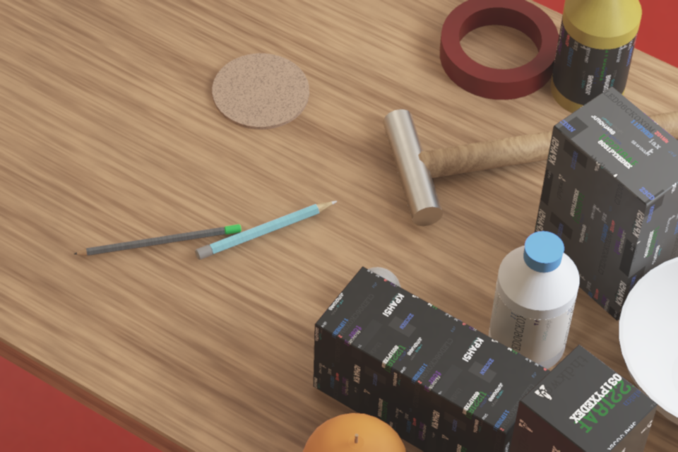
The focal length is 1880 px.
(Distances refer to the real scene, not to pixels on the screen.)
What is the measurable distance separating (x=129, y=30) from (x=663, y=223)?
0.549 metres

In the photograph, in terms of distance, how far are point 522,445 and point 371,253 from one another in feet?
1.051

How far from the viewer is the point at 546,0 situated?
2.627 m

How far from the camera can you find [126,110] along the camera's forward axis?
168.3 cm

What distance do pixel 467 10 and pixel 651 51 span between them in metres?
0.897

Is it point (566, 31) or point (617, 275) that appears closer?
point (617, 275)

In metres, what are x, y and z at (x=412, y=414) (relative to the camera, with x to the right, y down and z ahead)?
(0.056, 0.146, 1.450)

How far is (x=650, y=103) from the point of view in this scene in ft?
5.587

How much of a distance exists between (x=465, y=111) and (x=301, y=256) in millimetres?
219

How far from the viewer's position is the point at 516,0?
1743 millimetres

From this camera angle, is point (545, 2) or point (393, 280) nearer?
point (393, 280)

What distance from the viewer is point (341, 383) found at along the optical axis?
1482 mm

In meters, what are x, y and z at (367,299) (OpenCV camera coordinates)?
(0.022, 0.057, 1.455)

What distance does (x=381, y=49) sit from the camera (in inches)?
68.29

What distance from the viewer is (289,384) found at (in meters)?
1.515

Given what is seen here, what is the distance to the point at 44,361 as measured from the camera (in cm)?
152.3

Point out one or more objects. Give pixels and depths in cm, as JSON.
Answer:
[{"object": "pencil", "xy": [260, 230], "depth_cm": 159.6}]
